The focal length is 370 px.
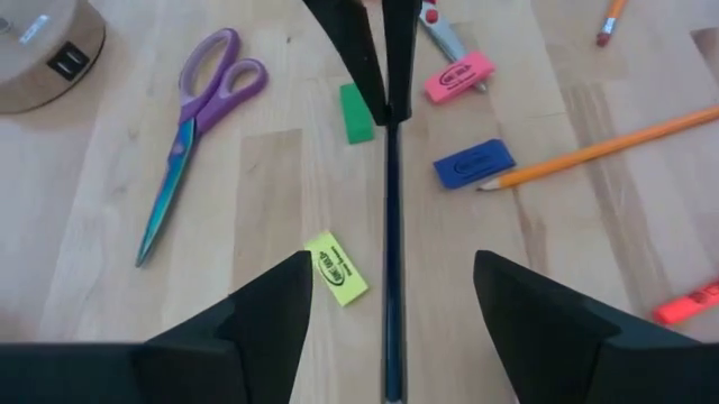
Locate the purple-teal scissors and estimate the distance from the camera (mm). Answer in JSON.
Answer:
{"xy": [192, 128], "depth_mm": 281}

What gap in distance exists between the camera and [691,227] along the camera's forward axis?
0.673ft

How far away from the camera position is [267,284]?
8.2 cm

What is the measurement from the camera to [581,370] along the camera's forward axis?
0.063 metres

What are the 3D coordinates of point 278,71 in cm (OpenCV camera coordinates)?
(-7.0, -11.1, 30.0)

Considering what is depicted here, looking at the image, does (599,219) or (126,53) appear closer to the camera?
(599,219)

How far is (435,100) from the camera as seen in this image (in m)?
0.258

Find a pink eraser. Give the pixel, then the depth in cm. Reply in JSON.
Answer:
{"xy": [457, 77], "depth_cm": 25.8}

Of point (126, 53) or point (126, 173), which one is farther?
point (126, 53)

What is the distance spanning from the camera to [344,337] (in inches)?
8.44

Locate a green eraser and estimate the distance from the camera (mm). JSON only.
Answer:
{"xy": [356, 112], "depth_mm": 267}

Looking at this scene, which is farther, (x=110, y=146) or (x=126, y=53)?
(x=126, y=53)

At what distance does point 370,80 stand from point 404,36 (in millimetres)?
22

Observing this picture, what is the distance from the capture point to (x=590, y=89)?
0.248 meters

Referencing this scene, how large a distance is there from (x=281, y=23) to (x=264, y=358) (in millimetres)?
320

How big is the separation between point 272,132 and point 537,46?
208mm

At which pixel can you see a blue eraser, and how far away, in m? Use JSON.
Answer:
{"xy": [474, 163], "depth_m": 0.235}

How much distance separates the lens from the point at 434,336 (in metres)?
0.207

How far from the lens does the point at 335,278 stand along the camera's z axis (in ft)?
0.727

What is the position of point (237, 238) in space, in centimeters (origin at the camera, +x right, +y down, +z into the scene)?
(-8.5, 2.2, 24.9)

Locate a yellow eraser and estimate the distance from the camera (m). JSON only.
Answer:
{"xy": [335, 267], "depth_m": 0.224}

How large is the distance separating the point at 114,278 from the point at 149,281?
0.096ft
